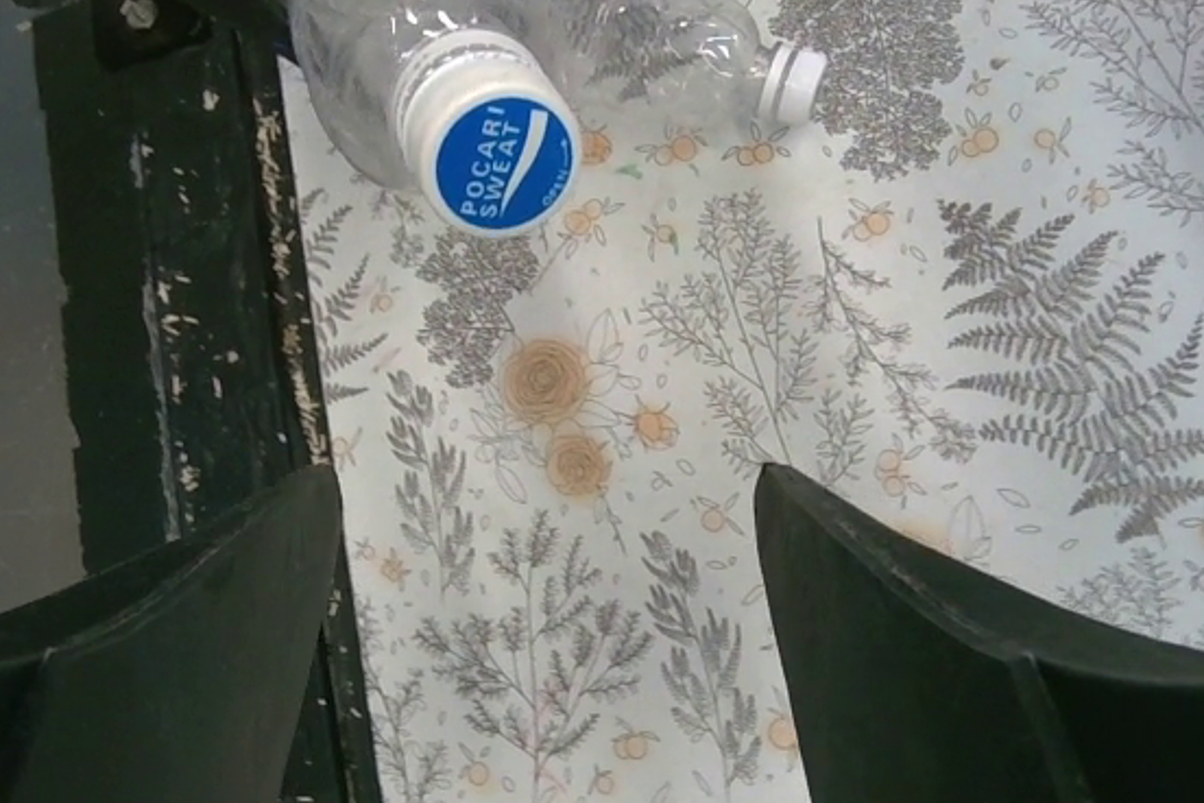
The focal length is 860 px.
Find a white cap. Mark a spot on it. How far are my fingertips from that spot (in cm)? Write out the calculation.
Where the fingertips would meet: at (546, 484), depth: about 14.9 cm
White cap: at (489, 129), depth: about 14.2 cm
Forward = object depth - fingertip depth = 14.2 - 14.9 = -0.7 cm
Right of the fingertips: about -0.9 cm
Down from the fingertips: about -6.0 cm
Total distance = sqrt(forward^2 + right^2 + down^2) = sqrt((-0.7)^2 + (-0.9)^2 + (-6.0)^2) = 6.1 cm
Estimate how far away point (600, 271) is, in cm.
40.0
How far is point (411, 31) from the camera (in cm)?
16.1
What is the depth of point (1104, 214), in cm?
35.8
